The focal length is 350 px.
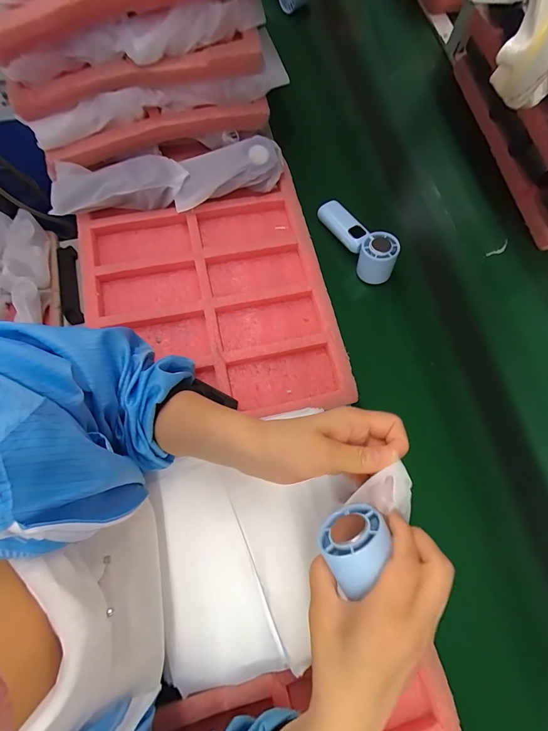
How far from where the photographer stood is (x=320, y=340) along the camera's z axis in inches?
18.89

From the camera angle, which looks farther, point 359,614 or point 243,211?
point 243,211

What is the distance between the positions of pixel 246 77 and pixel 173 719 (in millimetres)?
781

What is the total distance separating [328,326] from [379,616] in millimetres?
341

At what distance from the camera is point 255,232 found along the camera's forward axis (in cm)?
53.9

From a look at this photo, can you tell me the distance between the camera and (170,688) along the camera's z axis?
0.361 meters

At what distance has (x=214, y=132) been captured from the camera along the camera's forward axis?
0.549 m

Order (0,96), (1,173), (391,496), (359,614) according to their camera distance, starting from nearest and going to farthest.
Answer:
(359,614)
(391,496)
(0,96)
(1,173)

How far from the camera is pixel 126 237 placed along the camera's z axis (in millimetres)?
534

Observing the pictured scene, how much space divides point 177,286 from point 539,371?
1.975ft

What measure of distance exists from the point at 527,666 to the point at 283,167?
75.0 cm

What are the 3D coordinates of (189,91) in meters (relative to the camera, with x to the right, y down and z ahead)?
(-0.120, -0.390, 0.496)

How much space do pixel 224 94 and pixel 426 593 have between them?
0.654 metres

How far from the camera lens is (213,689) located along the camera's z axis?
35.6cm

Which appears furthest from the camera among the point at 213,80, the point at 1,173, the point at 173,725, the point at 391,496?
the point at 1,173

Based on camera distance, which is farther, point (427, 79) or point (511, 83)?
point (427, 79)

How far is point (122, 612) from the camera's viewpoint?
280 millimetres

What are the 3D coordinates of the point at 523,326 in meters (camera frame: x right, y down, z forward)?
(0.422, -0.066, 0.590)

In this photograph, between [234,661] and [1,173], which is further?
[1,173]

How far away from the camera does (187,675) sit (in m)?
0.354

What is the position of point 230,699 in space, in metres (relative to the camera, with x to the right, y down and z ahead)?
(-0.044, 0.337, 0.352)

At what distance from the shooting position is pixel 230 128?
551 millimetres

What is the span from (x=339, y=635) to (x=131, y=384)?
0.272 meters
